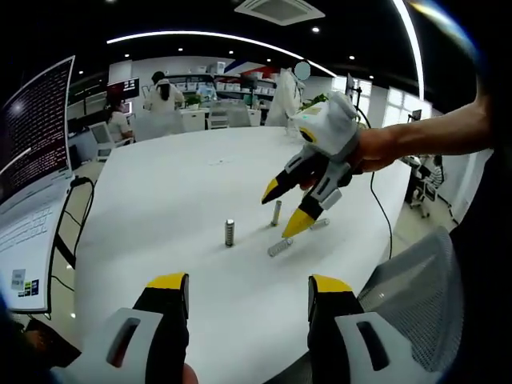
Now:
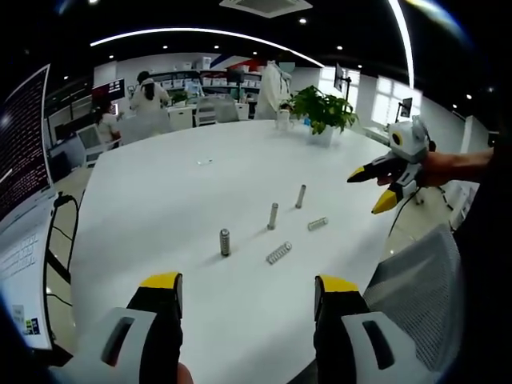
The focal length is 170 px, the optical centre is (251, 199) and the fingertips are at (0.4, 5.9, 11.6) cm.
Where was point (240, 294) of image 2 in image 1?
[240, 282]
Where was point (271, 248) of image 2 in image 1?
[273, 242]
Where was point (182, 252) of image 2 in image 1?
[187, 241]
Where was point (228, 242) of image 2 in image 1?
[232, 233]
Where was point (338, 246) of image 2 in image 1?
[337, 245]
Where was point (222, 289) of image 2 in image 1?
[223, 276]
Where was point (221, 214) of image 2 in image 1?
[227, 209]
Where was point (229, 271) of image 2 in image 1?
[232, 261]
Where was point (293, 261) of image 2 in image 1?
[293, 257]
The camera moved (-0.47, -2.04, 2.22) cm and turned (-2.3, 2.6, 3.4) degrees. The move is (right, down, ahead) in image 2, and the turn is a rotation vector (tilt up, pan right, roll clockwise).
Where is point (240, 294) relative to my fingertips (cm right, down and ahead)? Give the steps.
Same point in image 1: (240, 282)
Lens distortion: too large to triangulate
Depth by eye ≈ 22.2 cm
Right of the camera ≈ -1.7 cm
Down from the camera ≈ 13.9 cm
From the fingertips = (right, down, depth) - fingertips = (-1.7, 13.9, 22.2) - (0.4, 5.9, 11.6) = (-2.1, 8.0, 10.6) cm
Between the fingers? no
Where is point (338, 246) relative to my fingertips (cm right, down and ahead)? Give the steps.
Same point in image 1: (337, 245)
Lens distortion: noticeable, but triangulation still works here
With the camera's turn undone = (337, 245) rotated by (2.3, -2.6, -3.4) degrees = (329, 232)
Shift in y = 232 - 246 = -14 px
Pixels from centre = 232 - 199 = 33 px
Depth = (focal length * move down - pixels from centre * move ahead) / shift = (170 * (-2.04) - 33 * 2.22) / (-14) = (-346.8 - 73.26) / (-14) = -420.06 / (-14) = 30.0 cm
Right of the camera ≈ 17.3 cm
Down from the camera ≈ 9.3 cm
From the fingertips = (right, down, depth) - fingertips = (17.3, 9.3, 30.0) - (0.4, 5.9, 11.6) = (16.9, 3.4, 18.4) cm
Between the fingers? no
